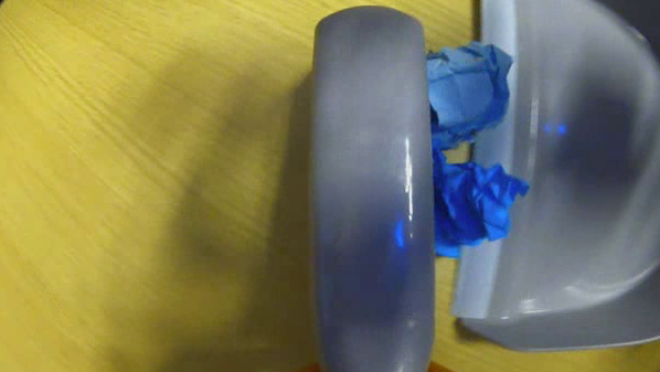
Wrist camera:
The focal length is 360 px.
dist the spot at x=339, y=339 to the spot at x=240, y=245?
[A] 5 inches
[B] 3 inches
[C] 7 inches
[B]
Would you say the spot at x=401, y=102 is behind the spot at x=124, y=120, depth-wise, from the camera's view?
[A] No
[B] Yes
[A]
How far is the spot at x=330, y=43 from where the picture was taken?
[A] 7 inches
[B] 4 inches
[B]
Am I right that the spot at x=240, y=245 is closer to the camera than the spot at x=339, y=339, or not?
[A] Yes
[B] No
[B]
distance camera the spot at x=233, y=180
[A] 6 inches
[B] 1 inch
[C] 2 inches
[D] 3 inches
[A]
